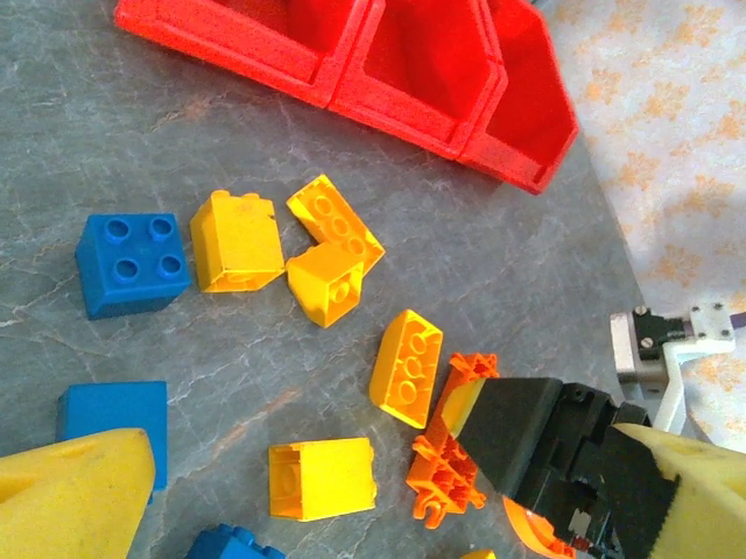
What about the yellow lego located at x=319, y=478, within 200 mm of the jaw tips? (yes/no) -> Yes
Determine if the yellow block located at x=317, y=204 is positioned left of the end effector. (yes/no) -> Yes
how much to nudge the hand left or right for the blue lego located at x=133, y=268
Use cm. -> Lining my fingers up with the blue lego located at x=133, y=268 takes a sideways move of 9.0 cm left.
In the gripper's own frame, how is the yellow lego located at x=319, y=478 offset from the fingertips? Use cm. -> Measured from the fingertips in the gripper's own frame, the yellow lego located at x=319, y=478 lies 2.3 cm left, 9.4 cm down and 7.4 cm forward.
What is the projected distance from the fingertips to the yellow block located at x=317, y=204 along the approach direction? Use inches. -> In the gripper's forward direction, the gap from the tips to the yellow block located at x=317, y=204 measures 8.1 in.
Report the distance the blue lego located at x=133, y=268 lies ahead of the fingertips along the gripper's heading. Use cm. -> Looking down the gripper's axis, the fingertips are behind the blue lego located at x=133, y=268 by 8.5 cm.
